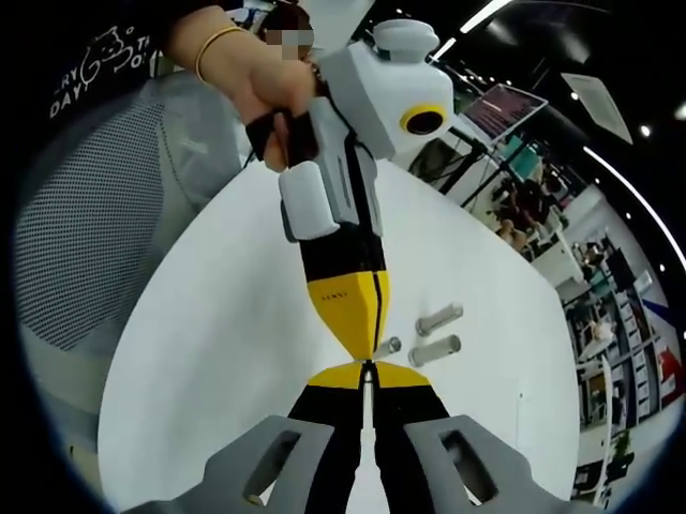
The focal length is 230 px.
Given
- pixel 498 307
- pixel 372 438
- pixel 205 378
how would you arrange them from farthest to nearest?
1. pixel 498 307
2. pixel 372 438
3. pixel 205 378

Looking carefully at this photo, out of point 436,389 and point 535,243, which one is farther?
point 535,243

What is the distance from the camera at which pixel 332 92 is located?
85 millimetres

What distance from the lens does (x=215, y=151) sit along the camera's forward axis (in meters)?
0.240

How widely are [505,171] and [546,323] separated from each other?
1.376 metres

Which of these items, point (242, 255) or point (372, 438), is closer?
point (372, 438)

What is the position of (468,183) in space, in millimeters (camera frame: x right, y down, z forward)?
(987, -685, 1755)

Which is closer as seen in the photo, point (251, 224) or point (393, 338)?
point (393, 338)

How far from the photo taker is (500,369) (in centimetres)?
30.2

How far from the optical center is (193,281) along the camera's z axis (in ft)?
0.591

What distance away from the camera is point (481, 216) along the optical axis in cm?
217.5

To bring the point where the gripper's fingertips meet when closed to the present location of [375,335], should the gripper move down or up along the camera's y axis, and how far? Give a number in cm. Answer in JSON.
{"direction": "up", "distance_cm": 2.5}

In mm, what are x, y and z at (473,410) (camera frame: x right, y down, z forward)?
(162, 211, 236)

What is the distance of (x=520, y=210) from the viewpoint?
73.49 inches

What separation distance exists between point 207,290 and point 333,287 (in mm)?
162

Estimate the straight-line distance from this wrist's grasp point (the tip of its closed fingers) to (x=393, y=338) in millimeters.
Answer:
57

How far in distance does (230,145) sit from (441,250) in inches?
15.50

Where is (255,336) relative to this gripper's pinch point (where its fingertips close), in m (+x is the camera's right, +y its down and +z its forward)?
(-0.098, 0.008, 0.060)

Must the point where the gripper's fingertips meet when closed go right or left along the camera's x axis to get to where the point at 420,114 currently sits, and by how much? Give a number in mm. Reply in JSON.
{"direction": "right", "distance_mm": 31}

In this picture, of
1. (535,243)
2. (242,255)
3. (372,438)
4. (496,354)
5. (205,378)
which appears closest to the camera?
(205,378)

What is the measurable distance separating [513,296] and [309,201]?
56.3cm

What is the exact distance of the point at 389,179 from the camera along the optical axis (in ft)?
1.512

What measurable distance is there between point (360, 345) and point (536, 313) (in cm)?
65.4

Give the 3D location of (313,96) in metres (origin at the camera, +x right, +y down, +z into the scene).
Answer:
(-0.022, -0.082, 0.090)

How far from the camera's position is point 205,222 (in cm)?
21.8

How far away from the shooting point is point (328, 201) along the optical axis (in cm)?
8.8

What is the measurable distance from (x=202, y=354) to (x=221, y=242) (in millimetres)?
123
